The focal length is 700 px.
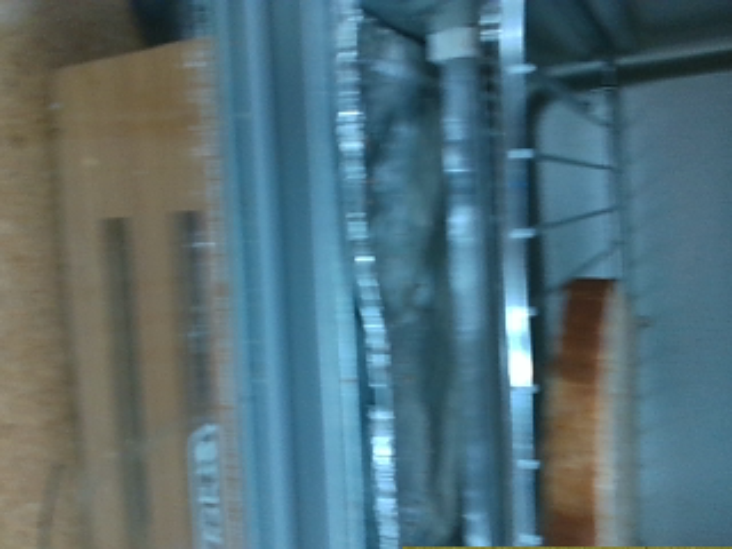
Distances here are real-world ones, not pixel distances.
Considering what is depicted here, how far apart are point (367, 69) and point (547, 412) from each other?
0.130 meters

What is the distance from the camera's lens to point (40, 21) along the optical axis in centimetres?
19.6

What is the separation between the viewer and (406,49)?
0.857 ft

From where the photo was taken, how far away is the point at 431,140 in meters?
0.279

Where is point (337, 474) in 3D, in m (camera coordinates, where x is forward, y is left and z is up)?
(0.185, 0.010, -0.054)

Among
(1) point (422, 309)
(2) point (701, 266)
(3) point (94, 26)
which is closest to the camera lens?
(3) point (94, 26)

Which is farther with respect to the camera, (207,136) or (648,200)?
(648,200)

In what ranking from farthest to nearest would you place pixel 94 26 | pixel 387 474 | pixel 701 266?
pixel 701 266
pixel 94 26
pixel 387 474

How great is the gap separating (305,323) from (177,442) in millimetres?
55

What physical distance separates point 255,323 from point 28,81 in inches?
3.70

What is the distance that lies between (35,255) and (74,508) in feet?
0.249

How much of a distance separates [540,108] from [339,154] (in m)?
0.227

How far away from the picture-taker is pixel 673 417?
1.243 feet

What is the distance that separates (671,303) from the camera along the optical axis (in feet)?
1.224

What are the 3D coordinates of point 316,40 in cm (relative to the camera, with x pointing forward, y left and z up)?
(17.4, 1.5, 5.7)

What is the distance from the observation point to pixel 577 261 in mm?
385

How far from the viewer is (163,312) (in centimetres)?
19.5

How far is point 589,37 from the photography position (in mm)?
299

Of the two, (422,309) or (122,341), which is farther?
(422,309)

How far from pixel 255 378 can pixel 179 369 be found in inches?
1.28

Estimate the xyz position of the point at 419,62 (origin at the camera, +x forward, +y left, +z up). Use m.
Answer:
(0.270, -0.017, 0.080)

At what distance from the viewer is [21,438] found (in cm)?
19.3
